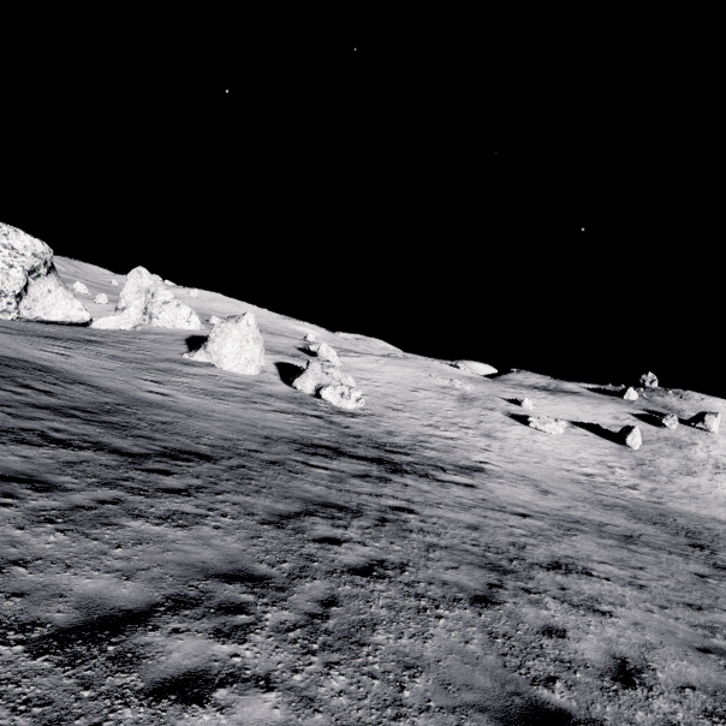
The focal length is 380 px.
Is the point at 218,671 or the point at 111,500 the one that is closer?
the point at 218,671

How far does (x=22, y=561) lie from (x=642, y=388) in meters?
85.2

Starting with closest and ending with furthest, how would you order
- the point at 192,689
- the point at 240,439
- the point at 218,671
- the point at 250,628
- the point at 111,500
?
1. the point at 192,689
2. the point at 218,671
3. the point at 250,628
4. the point at 111,500
5. the point at 240,439

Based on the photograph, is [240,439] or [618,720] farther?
[240,439]

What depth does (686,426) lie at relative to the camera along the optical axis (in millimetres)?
47646

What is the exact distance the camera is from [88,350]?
2367 centimetres

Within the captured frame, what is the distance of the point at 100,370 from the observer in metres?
18.6

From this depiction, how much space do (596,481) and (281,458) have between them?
84.6 feet

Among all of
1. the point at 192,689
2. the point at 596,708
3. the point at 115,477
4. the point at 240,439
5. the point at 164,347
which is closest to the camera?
the point at 192,689

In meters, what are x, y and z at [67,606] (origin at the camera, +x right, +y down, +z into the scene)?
(-3.11, 2.57, 4.01)

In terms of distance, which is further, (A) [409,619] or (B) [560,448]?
(B) [560,448]

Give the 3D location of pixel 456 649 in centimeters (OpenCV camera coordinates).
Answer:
(127, 393, 520)

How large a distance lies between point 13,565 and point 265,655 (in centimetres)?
308

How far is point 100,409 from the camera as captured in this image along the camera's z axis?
12.3 meters

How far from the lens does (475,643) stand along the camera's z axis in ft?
17.9

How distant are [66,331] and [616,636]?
122ft

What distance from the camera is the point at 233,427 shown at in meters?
14.8

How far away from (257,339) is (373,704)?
94.2ft

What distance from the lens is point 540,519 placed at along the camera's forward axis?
545 inches

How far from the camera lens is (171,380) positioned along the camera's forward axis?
21048 millimetres

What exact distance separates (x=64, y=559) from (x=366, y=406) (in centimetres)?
2507

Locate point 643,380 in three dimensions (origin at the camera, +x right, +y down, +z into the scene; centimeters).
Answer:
(5526, 360, 7572)

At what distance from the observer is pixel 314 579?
5.92 meters
